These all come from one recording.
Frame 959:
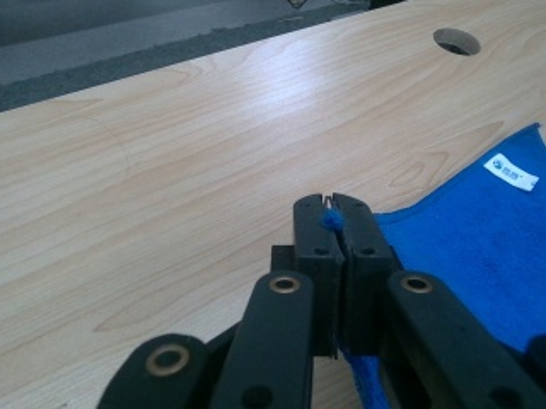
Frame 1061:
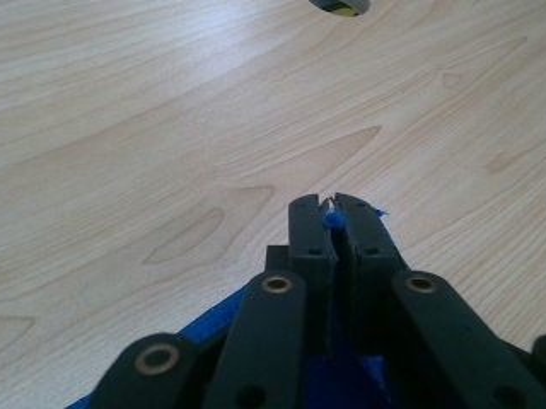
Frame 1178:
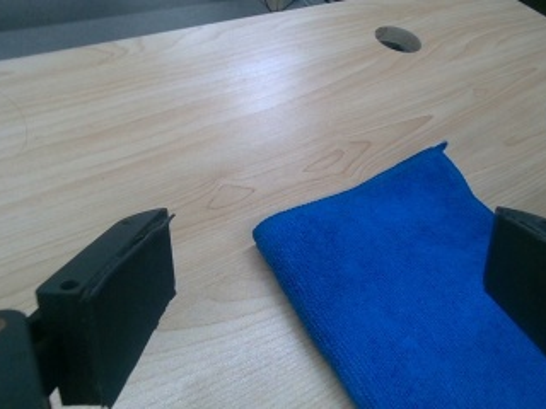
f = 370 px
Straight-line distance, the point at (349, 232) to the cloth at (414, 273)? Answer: Straight line: 4.2 cm.
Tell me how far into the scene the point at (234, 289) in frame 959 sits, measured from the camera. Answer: The point at (234, 289) in frame 959 sits about 20.2 cm away.
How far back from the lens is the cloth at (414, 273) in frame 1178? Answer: Roughly 20.3 cm.
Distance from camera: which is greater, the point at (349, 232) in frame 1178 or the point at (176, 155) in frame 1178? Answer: The point at (176, 155) in frame 1178 is more distant.
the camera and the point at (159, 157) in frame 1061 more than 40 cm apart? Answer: no
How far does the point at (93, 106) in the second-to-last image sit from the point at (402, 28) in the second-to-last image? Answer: 19.9 cm or so.
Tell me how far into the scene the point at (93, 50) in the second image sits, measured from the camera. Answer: I'd estimate 18.8 cm.
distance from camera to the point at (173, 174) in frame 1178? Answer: Approximately 23.2 cm.
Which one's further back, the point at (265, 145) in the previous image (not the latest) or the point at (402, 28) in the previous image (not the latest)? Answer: That's the point at (402, 28) in the previous image (not the latest).
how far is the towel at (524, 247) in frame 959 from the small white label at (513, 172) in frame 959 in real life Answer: About 6.3 cm, straight-line.
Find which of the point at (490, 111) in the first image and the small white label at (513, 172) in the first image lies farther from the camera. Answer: The point at (490, 111) in the first image is further away.
